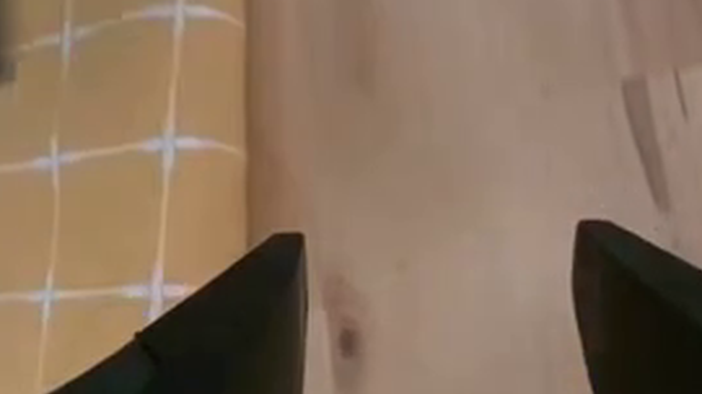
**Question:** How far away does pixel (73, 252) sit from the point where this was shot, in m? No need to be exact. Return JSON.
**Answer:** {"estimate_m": 0.20}

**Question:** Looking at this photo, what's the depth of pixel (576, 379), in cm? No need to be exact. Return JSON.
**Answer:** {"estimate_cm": 17}

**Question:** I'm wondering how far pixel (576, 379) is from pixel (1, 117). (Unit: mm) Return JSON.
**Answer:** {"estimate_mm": 155}

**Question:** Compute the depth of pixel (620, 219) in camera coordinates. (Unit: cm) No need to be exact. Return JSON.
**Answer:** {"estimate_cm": 17}

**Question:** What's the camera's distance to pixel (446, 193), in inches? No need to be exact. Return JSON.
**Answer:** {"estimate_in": 7}

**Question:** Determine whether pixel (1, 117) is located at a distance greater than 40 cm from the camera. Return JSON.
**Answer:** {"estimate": false}

